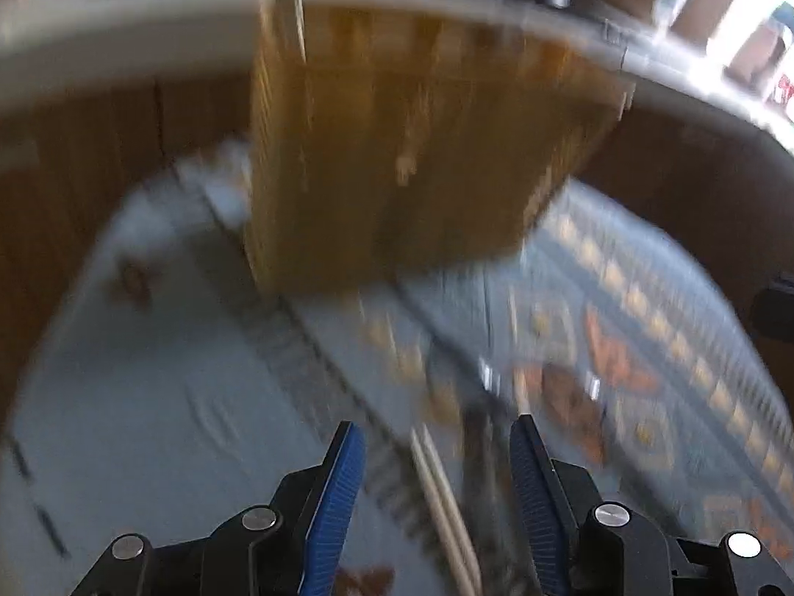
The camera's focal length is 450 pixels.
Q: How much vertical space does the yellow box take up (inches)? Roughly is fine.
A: 6
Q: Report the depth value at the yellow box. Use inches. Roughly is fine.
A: 7
